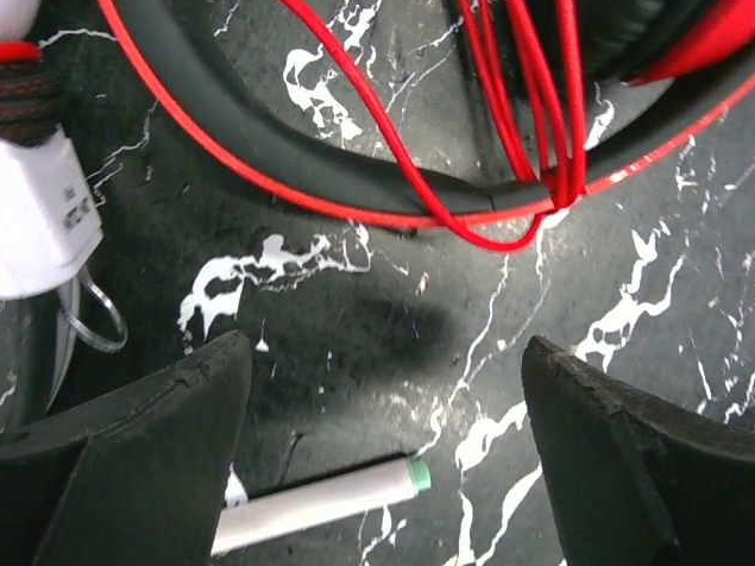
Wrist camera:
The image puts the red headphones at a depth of 11.5 centimeters.
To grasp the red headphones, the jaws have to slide right.
